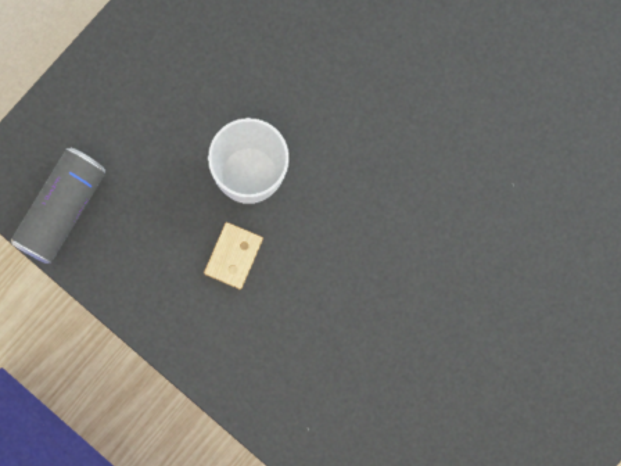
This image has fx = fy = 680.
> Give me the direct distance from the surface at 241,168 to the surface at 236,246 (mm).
99 mm
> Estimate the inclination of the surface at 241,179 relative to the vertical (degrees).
90°
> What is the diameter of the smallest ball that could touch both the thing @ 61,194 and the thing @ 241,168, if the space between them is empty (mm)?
132 mm
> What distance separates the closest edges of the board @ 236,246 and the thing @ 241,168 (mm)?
29 mm
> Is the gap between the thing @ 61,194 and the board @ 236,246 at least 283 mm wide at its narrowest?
Nope
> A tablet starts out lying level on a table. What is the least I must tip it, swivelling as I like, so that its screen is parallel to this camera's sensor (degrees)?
11°
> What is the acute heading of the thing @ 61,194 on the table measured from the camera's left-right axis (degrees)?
60°
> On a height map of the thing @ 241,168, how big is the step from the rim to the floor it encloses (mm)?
76 mm
